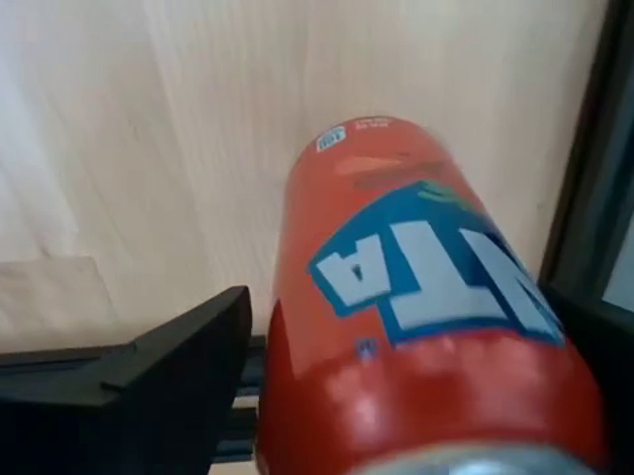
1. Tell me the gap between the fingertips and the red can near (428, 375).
4.2 cm
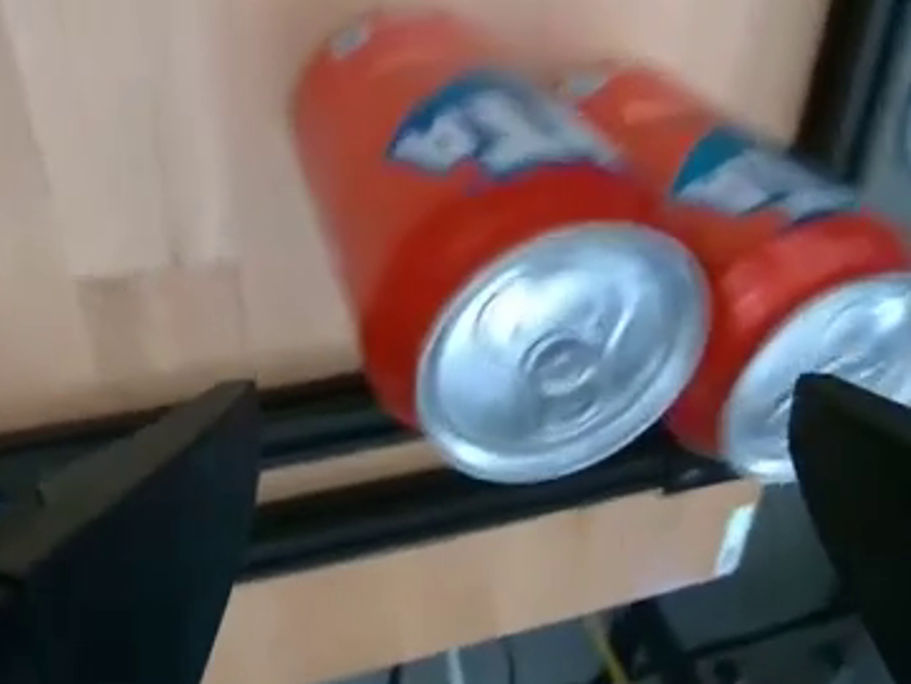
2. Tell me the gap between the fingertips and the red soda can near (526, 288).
4.6 cm
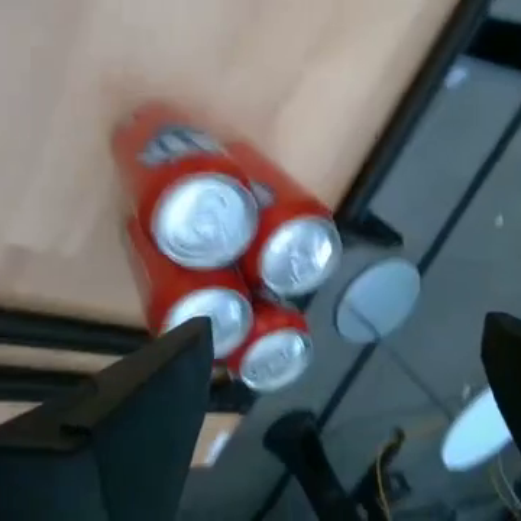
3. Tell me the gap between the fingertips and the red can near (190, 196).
16.6 cm
